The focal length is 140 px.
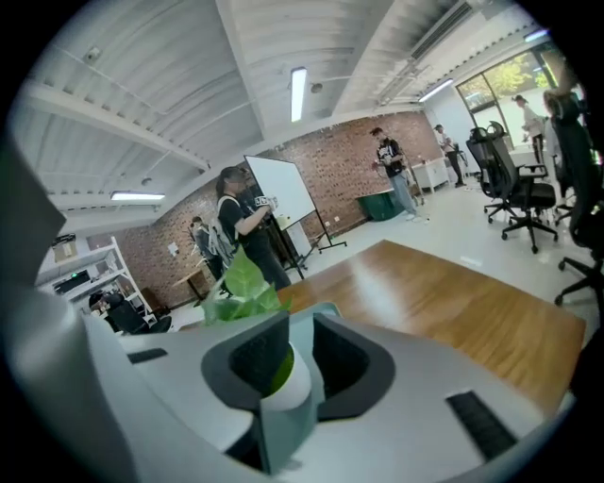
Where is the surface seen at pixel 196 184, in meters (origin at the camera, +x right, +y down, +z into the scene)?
(-2.570, -1.370, 2.920)

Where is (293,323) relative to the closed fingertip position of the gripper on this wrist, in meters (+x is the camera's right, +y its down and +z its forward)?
(-0.014, 0.155, 0.221)

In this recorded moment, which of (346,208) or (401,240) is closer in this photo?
(401,240)

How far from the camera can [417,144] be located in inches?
121.81

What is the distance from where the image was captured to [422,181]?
291.3cm

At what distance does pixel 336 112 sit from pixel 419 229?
3.366 meters

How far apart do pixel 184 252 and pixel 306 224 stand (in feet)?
10.722

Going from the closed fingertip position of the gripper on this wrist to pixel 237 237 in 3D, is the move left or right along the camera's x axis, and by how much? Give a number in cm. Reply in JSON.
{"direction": "left", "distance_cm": 49.7}

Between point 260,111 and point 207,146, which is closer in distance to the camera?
point 260,111

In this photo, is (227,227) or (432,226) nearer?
(227,227)

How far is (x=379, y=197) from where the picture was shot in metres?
2.689

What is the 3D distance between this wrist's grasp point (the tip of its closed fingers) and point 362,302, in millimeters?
260

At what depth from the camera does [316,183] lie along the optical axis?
3156 mm

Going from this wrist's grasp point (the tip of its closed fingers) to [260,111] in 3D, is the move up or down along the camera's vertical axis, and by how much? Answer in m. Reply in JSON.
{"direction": "up", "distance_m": 2.254}

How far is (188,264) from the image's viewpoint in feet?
10.507

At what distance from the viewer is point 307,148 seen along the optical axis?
3020 mm

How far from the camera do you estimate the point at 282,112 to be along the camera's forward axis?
236.8 cm

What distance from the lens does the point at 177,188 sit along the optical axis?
9.433 ft

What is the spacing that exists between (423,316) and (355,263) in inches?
11.08

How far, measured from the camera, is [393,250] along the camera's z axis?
1.384 ft

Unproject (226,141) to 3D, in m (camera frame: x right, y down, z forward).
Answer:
(-1.641, -2.170, 2.577)

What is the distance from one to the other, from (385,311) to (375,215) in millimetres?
3209

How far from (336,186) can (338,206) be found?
0.473 meters

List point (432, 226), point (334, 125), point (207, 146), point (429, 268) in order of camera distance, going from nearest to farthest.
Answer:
point (429, 268), point (432, 226), point (207, 146), point (334, 125)

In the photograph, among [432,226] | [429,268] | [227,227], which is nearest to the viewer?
[429,268]

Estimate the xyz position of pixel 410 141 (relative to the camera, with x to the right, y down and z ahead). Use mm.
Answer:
(3180, -2873, 3074)

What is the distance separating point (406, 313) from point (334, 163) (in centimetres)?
354.5
